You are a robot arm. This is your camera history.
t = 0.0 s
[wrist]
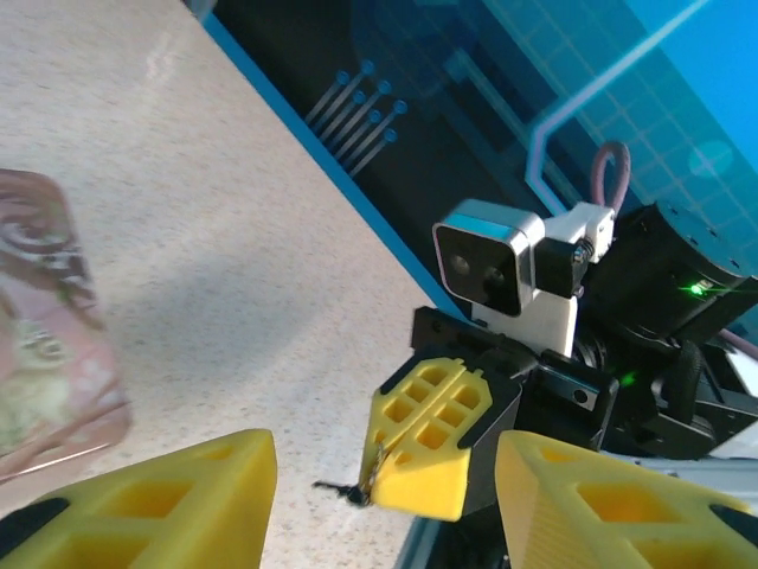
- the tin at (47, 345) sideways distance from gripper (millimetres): left by 177
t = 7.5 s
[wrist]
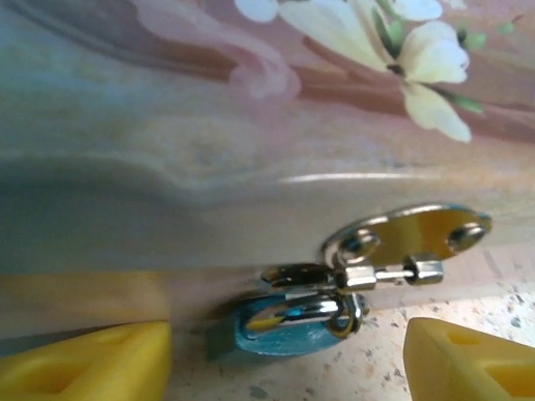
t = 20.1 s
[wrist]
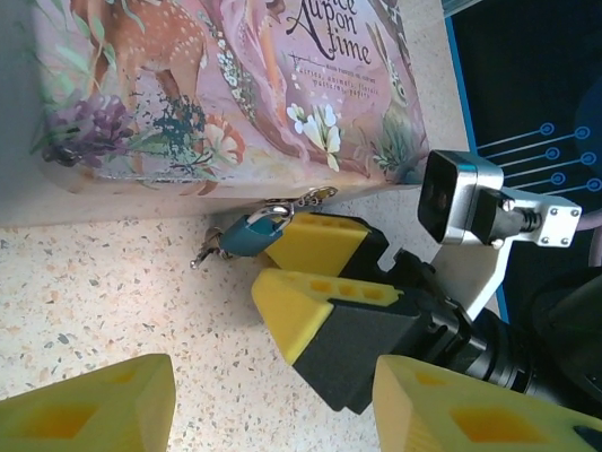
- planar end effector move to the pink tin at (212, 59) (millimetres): left by 22, then up by 52
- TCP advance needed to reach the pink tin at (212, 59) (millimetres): 94
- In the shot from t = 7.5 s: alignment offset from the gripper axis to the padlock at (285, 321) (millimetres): right by 0, then up by 6
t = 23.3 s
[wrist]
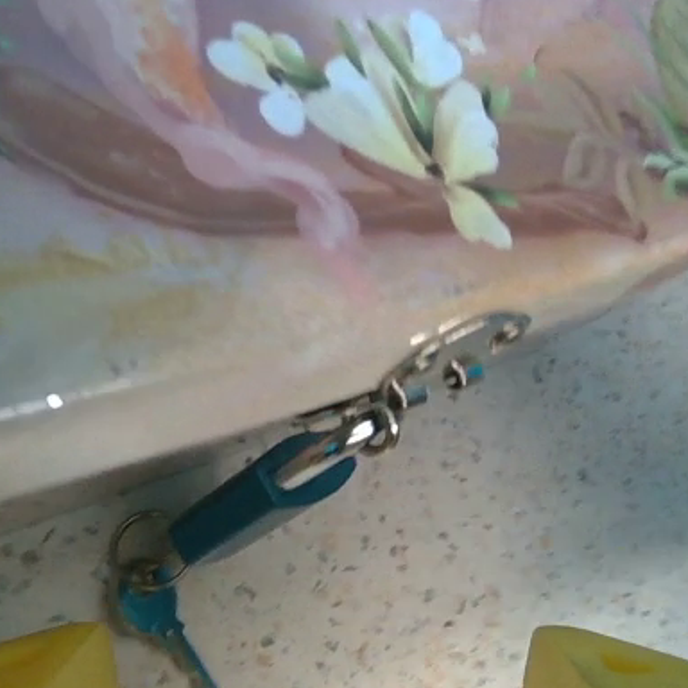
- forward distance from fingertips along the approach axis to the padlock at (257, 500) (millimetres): 18
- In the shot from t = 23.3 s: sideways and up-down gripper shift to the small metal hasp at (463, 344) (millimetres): right by 15, then up by 44
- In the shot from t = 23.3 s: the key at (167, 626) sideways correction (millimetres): left by 28
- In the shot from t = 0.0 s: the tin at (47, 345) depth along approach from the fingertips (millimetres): 127
